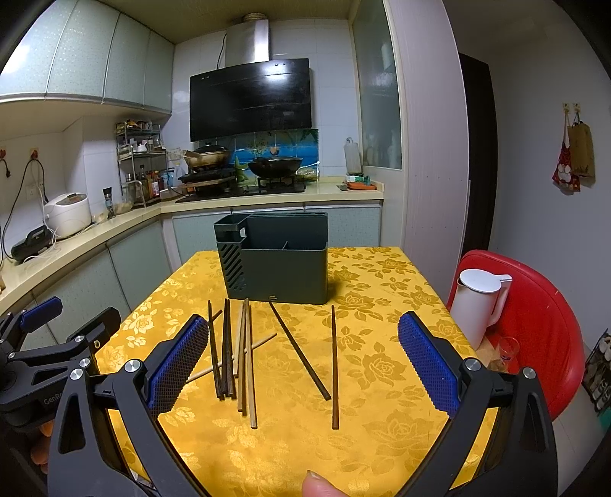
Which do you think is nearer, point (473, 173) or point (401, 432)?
point (401, 432)

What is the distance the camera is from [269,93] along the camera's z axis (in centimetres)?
126.4

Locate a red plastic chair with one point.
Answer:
[542,325]

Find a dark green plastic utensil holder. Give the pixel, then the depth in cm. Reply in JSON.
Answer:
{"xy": [275, 263], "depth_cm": 42.4}

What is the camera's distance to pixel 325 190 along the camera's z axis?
1.193 m

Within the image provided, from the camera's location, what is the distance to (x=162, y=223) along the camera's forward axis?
115.8 centimetres

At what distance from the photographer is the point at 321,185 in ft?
4.512

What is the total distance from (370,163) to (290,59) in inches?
34.91

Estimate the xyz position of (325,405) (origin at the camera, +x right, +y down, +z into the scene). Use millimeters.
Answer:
(26, 187, 238)

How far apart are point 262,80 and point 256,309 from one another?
4.810ft

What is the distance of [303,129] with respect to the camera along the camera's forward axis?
1476 millimetres

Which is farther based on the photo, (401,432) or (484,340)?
(484,340)

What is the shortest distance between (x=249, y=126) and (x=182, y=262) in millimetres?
951

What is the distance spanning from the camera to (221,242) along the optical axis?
1.411 feet

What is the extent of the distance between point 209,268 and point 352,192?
75.8 cm

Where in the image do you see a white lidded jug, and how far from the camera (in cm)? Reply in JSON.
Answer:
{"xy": [477, 306], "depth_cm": 48.0}

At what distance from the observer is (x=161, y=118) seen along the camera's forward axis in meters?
1.355

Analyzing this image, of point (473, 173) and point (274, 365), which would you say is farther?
point (473, 173)

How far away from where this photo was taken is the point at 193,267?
0.632 meters

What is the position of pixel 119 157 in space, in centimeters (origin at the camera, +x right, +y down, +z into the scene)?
(-117.6, -59.5, 107.5)
